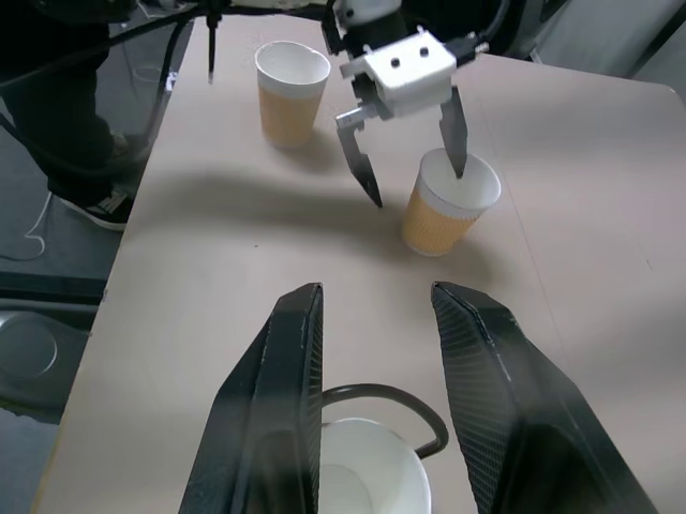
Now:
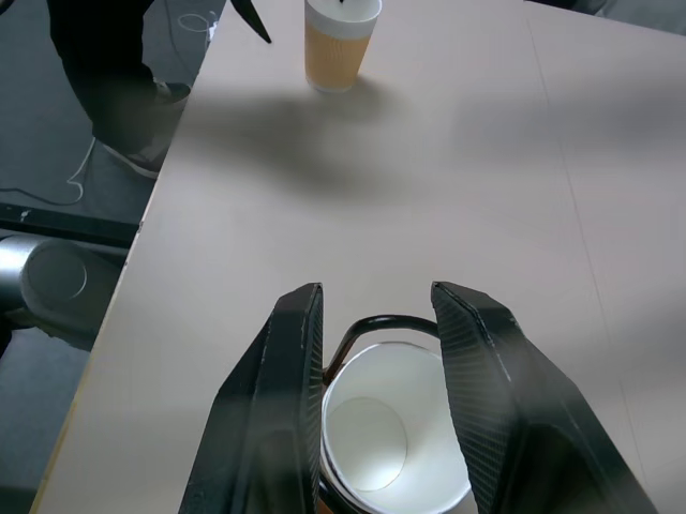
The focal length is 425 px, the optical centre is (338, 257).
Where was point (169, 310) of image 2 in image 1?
[145, 380]
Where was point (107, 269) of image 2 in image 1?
[77, 338]
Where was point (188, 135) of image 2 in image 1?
[151, 201]
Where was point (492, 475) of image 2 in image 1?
on the gripper
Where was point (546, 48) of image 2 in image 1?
[484, 90]
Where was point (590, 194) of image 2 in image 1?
[537, 224]
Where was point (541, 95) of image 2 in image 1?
[484, 134]
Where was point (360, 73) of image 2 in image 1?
[314, 128]
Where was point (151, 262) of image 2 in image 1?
[123, 334]
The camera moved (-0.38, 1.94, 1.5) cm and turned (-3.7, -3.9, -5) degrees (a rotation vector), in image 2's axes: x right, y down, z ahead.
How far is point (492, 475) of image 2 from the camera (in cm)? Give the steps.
Same point in image 1: it moves with the camera, so can't triangulate
Depth: about 6.8 cm
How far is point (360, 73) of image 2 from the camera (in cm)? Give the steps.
Same point in image 1: (314, 128)
Lens distortion: small
Corrected for the turn = (314, 128) rotated by (3.7, 3.9, 5) degrees = (356, 97)
Shift in y = 97 - 73 = 24 px
Pixels from centre = 97 - 257 = -160 px
Depth = (focal length * move down - pixels from centre * move ahead) / shift = (425 * 1.94 - (-160) * 1.5) / 24 = (824.5 - (-240)) / 24 = 1064.5 / 24 = 44.4 cm
